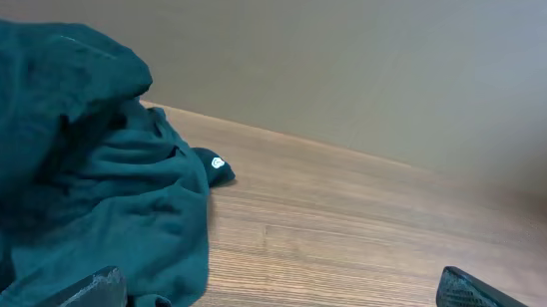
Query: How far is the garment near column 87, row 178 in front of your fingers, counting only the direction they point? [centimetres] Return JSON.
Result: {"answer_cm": 17.3}
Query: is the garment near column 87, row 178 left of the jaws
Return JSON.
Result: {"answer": true}
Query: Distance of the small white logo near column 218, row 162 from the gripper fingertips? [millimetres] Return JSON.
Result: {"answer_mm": 353}
